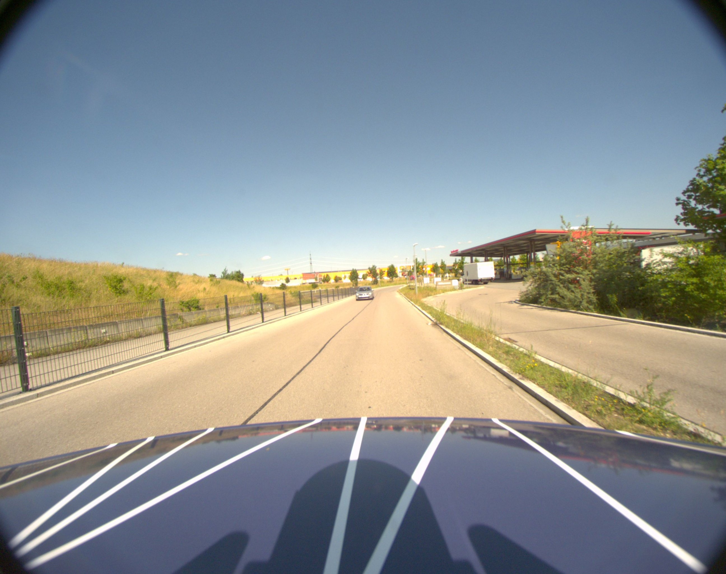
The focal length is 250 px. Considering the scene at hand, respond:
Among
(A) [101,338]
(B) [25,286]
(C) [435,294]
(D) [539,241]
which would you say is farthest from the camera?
(D) [539,241]

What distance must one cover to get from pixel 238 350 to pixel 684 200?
13.0 meters

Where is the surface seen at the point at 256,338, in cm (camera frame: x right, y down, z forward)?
(-374, 168, 881)

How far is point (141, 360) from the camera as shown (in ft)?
22.0

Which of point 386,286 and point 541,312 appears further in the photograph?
point 386,286

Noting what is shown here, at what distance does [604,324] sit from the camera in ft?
24.9

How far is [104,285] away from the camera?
52.3 feet

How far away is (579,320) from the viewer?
8.43 m

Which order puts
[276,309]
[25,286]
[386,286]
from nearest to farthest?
1. [25,286]
2. [276,309]
3. [386,286]

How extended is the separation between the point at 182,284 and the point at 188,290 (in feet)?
7.00

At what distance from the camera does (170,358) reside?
20.9 feet

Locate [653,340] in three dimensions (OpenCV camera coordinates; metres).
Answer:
(6.46, 1.14, 5.70)

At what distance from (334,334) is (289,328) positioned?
9.51ft

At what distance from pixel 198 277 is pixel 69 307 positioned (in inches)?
733

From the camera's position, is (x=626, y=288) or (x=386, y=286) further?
(x=386, y=286)

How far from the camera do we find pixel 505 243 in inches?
1616

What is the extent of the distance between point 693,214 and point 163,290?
92.8ft

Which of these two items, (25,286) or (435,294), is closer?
(25,286)

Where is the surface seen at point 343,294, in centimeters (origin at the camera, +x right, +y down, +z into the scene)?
(-260, 58, 3143)

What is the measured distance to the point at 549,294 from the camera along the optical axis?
1146 centimetres

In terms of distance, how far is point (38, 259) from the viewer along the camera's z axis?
57.7 ft

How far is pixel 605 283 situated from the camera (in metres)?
10.8

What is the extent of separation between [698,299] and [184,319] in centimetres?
1875
